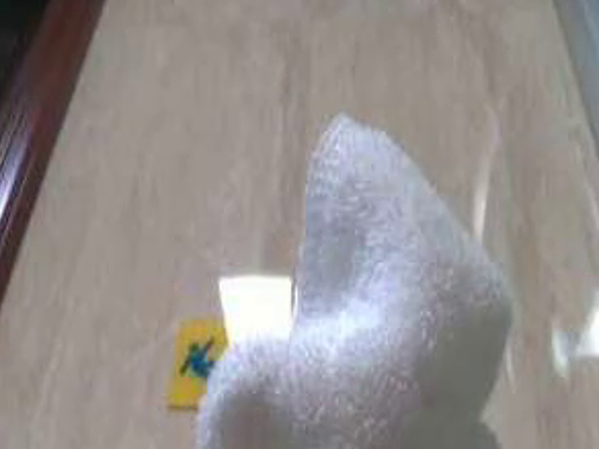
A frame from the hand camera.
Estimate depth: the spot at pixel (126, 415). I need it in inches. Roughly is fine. About 19 inches from the camera.
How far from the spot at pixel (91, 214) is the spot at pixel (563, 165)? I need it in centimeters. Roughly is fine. Straight line: 41 centimeters.
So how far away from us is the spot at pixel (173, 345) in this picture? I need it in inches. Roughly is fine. The camera is 20 inches from the spot at pixel (173, 345).
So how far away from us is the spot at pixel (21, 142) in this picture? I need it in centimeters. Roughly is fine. 63 centimeters from the camera.
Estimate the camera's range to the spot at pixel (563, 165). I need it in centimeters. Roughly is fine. Its depth is about 59 centimeters.
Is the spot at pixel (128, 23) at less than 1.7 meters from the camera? Yes.
